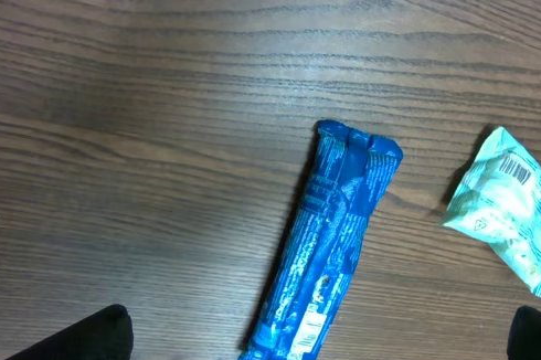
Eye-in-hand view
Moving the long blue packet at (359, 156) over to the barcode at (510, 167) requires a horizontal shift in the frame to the right.
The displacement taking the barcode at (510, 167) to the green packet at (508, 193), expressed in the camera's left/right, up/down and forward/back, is 0.1in left, 0.8in down and 0.0in forward.
